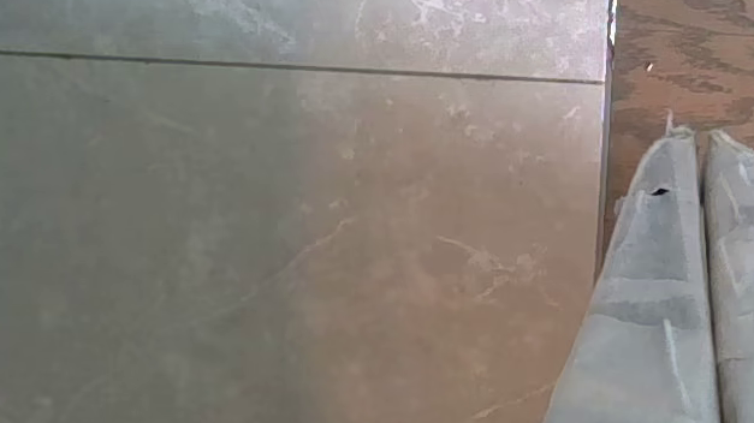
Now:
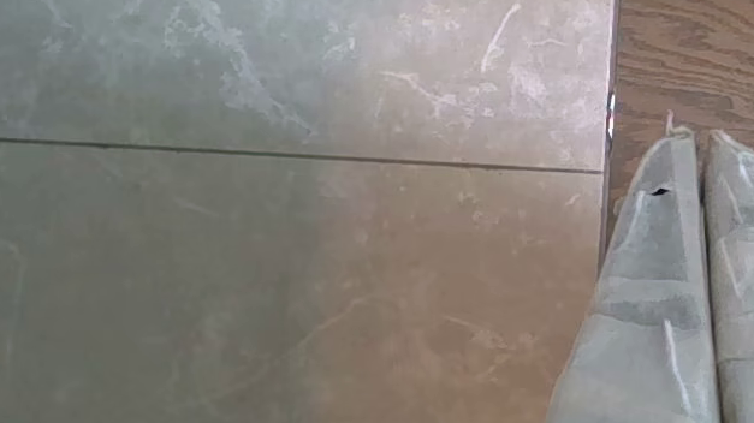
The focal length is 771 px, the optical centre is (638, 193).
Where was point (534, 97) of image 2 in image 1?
[529, 1]
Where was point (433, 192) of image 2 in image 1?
[422, 105]
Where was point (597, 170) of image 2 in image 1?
[597, 79]
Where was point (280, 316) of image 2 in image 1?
[266, 237]
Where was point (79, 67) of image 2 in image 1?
out of view
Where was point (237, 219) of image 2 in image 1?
[214, 135]
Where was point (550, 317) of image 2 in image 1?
[549, 238]
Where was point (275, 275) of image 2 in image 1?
[258, 195]
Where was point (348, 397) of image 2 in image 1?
[340, 320]
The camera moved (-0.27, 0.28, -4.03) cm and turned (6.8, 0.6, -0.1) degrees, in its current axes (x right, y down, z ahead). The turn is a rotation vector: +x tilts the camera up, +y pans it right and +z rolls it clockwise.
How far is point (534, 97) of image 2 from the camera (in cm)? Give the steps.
Match in image 1: (529, 1)
Lens distortion: small
Corrected for the turn = (529, 1) rotated by (-6.8, -0.6, 0.1) degrees = (523, 95)
Shift in x = 523 - 534 = -11 px
Pixels from centre = 523 - 638 = -115 px
Depth = (focal length * move right - pixels from centre * move ahead) / shift = (771 * (-0.27) - (-115) * (-4.03)) / (-11) = (-208.17 - 463.45) / (-11) = -671.62 / (-11) = 61.1 cm
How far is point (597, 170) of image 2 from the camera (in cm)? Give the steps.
Match in image 1: (597, 79)
Lens distortion: small
Corrected for the turn = (597, 79) rotated by (-6.8, -0.6, 0.1) degrees = (589, 171)
Shift in x = 589 - 597 = -8 px, too small to triangulate
Depth ≈ 60.1 cm
